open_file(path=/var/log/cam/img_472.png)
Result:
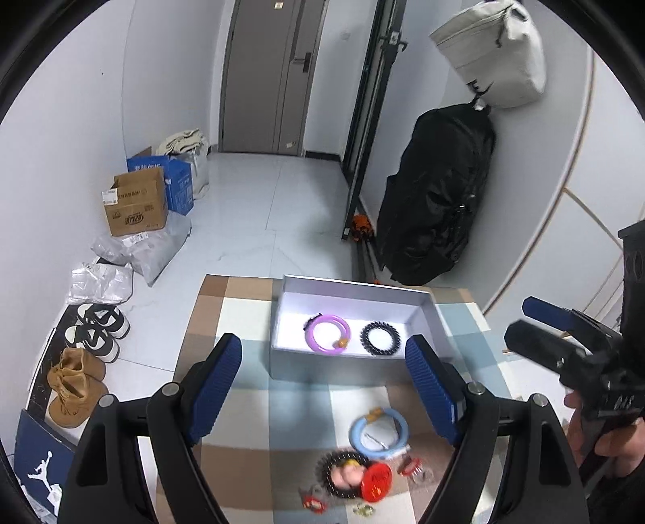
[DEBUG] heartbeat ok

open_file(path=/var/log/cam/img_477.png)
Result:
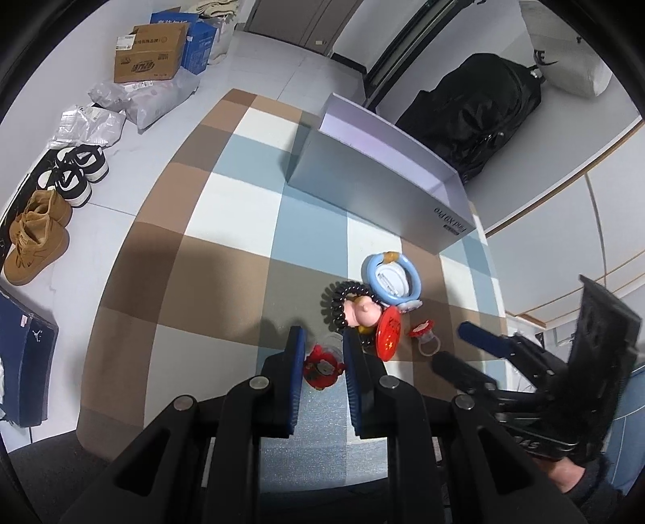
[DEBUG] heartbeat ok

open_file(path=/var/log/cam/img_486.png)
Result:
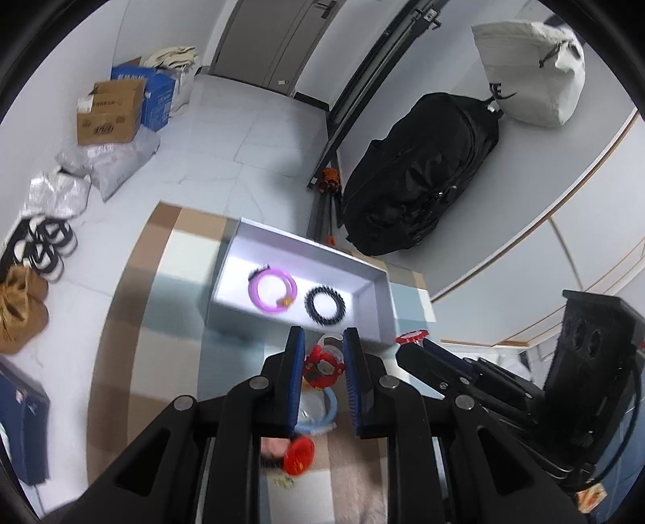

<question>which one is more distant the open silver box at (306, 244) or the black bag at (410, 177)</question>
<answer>the black bag</answer>
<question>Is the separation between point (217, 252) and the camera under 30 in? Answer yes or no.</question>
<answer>yes</answer>
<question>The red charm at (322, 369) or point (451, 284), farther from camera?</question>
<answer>point (451, 284)</answer>
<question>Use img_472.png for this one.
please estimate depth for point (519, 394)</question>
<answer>roughly 9.5 in</answer>
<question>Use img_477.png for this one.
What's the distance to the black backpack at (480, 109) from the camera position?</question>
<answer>roughly 13.5 in</answer>
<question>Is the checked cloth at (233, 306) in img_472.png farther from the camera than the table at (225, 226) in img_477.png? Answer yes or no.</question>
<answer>yes</answer>
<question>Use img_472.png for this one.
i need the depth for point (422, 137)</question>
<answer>roughly 18.8 in</answer>
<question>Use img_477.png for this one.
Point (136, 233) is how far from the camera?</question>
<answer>roughly 5.2 in</answer>
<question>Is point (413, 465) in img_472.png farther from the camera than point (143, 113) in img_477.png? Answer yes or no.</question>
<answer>no</answer>
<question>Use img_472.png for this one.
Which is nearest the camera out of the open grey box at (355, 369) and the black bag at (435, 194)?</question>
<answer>the open grey box</answer>
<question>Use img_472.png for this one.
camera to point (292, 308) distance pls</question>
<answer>roughly 11.8 in</answer>
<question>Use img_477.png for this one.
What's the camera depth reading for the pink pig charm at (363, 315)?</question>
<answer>roughly 6.5 in</answer>
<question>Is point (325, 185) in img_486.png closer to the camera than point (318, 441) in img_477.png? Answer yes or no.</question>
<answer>no</answer>
